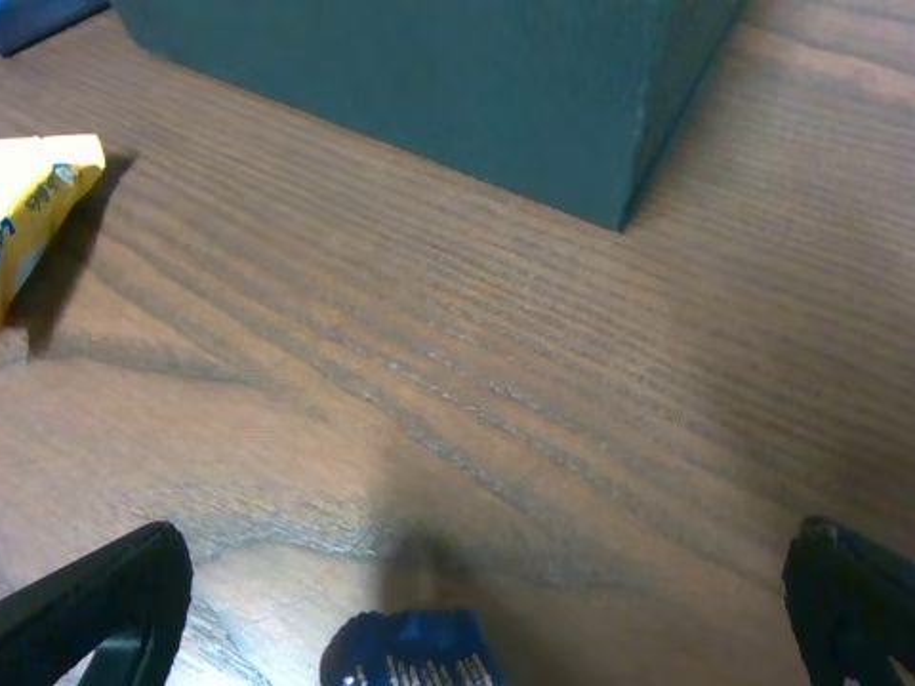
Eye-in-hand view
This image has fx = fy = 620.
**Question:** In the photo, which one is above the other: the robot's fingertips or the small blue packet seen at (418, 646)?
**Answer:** The robot's fingertips.

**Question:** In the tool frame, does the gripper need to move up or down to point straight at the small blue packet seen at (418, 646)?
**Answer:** Down.

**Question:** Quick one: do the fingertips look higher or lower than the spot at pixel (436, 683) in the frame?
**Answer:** Higher.

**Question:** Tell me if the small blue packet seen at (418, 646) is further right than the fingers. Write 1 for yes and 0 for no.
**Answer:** 0

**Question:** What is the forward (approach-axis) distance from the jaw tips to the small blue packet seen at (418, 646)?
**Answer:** Approximately 1.2 cm.

